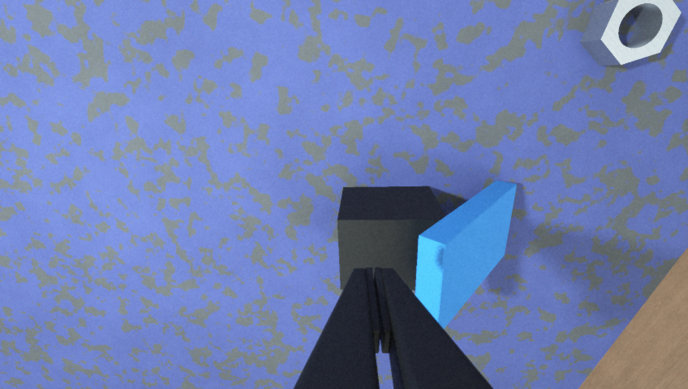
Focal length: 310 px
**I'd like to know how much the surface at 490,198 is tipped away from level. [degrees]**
About 90 degrees

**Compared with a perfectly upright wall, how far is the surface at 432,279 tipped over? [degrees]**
About 50 degrees

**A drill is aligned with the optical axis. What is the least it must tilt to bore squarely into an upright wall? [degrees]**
About 68 degrees

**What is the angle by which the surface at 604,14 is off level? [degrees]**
About 90 degrees

